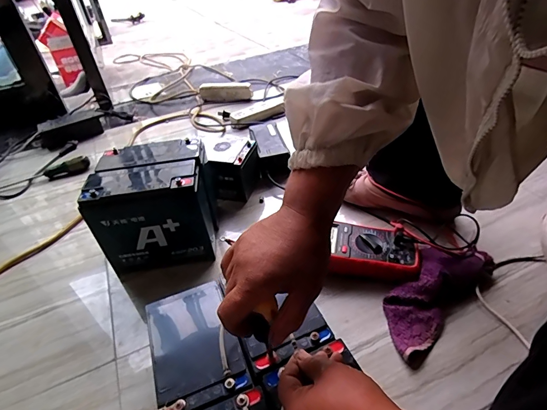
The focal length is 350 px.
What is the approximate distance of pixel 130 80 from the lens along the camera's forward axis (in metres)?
1.840

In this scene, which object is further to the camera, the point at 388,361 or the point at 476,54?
the point at 388,361

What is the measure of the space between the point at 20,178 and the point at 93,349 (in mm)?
608

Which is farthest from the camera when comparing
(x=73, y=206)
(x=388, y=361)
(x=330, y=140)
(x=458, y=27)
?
(x=73, y=206)

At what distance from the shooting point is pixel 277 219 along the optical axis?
333 mm

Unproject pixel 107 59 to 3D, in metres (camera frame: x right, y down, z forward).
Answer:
(-0.963, -0.845, 2.027)

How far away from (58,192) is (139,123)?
13.64 inches

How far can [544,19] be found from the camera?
0.171 metres

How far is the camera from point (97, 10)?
1.661 meters

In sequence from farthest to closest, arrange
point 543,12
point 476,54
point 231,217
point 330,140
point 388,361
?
point 231,217 > point 388,361 > point 330,140 > point 476,54 > point 543,12

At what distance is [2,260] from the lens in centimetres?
67.8

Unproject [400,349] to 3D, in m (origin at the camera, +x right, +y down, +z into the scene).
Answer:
(0.172, 0.195, 0.471)

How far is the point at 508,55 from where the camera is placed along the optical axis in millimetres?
198

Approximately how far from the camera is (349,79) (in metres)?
0.302

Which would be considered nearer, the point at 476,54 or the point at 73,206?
the point at 476,54

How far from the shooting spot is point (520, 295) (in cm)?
52.3

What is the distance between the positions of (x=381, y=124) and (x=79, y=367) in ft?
1.710

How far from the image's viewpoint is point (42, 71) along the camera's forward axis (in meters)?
1.238

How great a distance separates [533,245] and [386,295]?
11.26 inches

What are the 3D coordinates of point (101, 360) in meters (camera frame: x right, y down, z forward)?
(-0.250, 0.226, 0.508)

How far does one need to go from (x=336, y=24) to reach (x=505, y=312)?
0.465 meters

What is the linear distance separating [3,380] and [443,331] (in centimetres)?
62.8

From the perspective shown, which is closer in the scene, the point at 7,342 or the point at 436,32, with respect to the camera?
the point at 436,32
